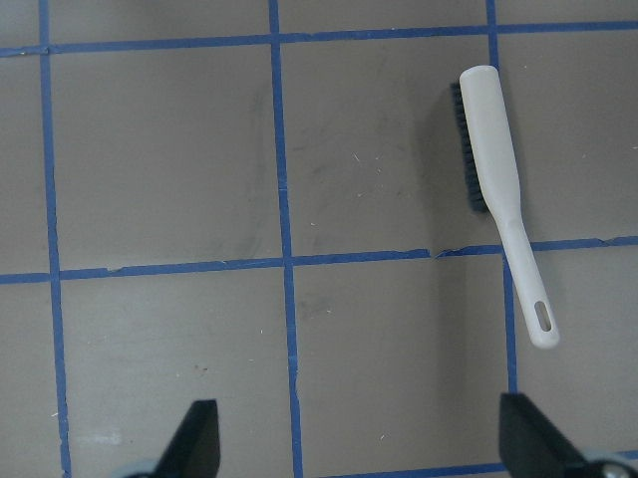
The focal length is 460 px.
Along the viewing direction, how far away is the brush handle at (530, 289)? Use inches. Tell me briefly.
Depth: 16.6 inches.
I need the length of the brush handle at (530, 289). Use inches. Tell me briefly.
Probably 4.7 inches.
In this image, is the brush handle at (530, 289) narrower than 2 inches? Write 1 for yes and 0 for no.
1
